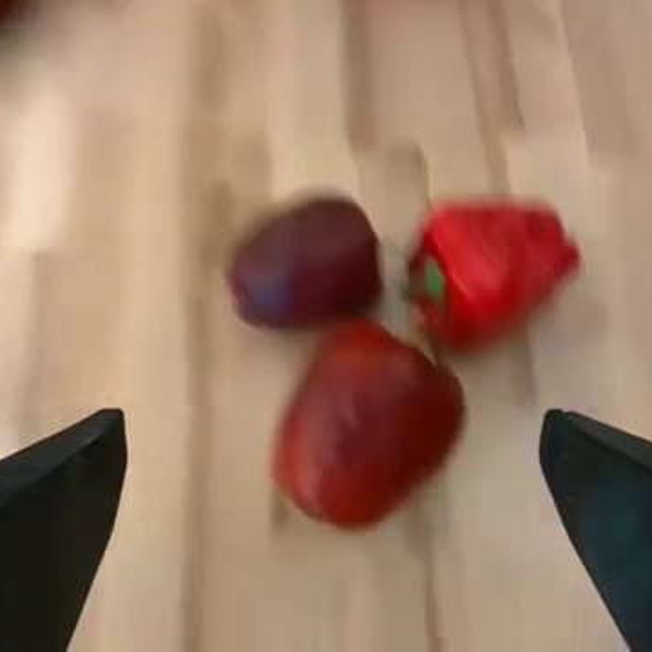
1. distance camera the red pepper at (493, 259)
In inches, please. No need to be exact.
Close to 10 in.
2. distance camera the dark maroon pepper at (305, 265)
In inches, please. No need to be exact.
Close to 10 in.
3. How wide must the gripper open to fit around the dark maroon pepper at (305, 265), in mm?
Somewhere near 68 mm.
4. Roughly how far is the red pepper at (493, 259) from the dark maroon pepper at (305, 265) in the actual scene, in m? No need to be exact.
About 0.08 m, straight-line.
